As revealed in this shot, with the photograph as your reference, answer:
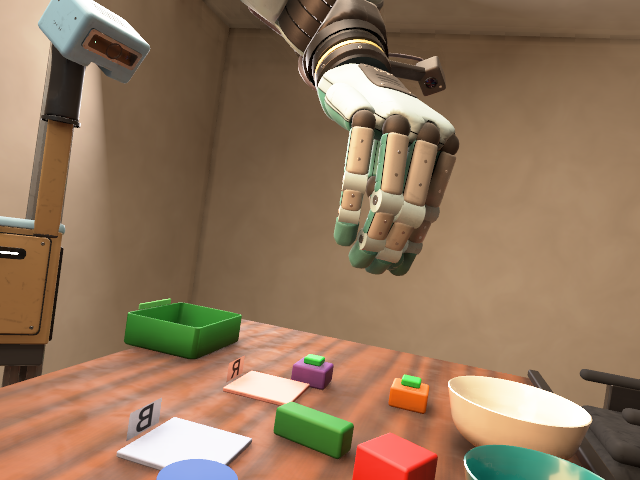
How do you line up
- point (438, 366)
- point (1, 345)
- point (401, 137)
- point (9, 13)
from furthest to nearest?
point (9, 13) > point (438, 366) > point (1, 345) > point (401, 137)

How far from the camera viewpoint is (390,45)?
367.1 cm

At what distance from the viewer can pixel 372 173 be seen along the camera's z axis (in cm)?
34.7

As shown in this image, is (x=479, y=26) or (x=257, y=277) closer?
(x=479, y=26)

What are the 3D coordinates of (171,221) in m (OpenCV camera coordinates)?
(-1.127, -0.140, 3.628)

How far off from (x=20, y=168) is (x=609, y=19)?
3.524 meters

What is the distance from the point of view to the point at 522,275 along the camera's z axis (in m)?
3.387

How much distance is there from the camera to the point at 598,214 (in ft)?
10.720

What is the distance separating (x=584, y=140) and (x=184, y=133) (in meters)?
2.873

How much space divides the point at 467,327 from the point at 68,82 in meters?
3.261

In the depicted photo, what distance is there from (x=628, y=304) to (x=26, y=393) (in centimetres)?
360.7

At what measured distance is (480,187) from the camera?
3.475m

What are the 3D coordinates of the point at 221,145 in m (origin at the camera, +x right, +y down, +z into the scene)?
(-0.831, -0.797, 4.033)

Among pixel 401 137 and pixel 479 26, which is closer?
pixel 401 137

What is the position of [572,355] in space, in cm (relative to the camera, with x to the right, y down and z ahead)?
(173.8, 79.5, 329.2)

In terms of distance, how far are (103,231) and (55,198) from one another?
2449 mm

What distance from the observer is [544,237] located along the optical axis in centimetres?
335.4

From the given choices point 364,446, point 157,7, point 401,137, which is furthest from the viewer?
point 157,7

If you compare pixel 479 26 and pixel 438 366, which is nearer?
pixel 438 366

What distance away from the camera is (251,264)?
393.8 centimetres

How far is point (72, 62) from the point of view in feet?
2.214

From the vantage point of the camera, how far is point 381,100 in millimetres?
297

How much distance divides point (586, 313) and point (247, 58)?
323.6 cm
